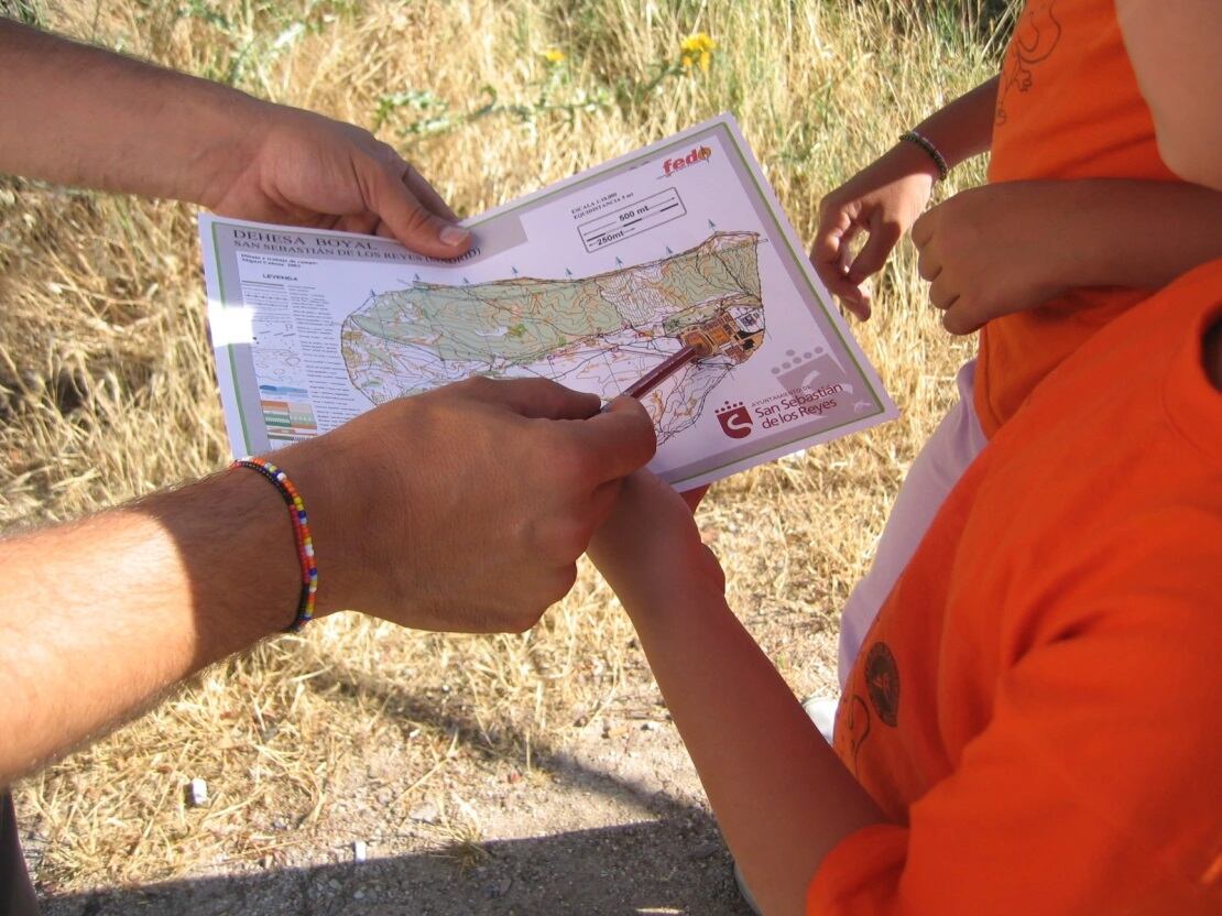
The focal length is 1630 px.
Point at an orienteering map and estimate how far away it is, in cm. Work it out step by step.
Location: (553, 312)
Edge pixels: (210, 316), (831, 312)
Apparent size = sqrt((831 - 210)^2 + (316 - 312)^2) = 621 px
Real size: about 27.0 cm
Distance from the camera = focal length * real size / apparent size = 1630 * 27.0 / 621 = 70.9 cm
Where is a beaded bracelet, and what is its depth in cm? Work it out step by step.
Location: (297, 535)
Edge pixels: (264, 458), (313, 618)
Apparent size = sqrt((313 - 264)^2 + (618 - 458)^2) = 167 px
Real size: about 6.0 cm
Distance from the camera = focal length * real size / apparent size = 1630 * 6.0 / 167 = 58.6 cm
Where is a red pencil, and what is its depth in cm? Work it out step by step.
Location: (663, 371)
Edge pixels: (626, 394), (698, 349)
Apparent size = sqrt((698 - 626)^2 + (394 - 349)^2) = 85 px
Real size: about 3.5 cm
Distance from the camera = focal length * real size / apparent size = 1630 * 3.5 / 85 = 67.1 cm
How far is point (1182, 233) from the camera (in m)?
0.577
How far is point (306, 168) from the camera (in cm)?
74.6
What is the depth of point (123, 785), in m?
0.905
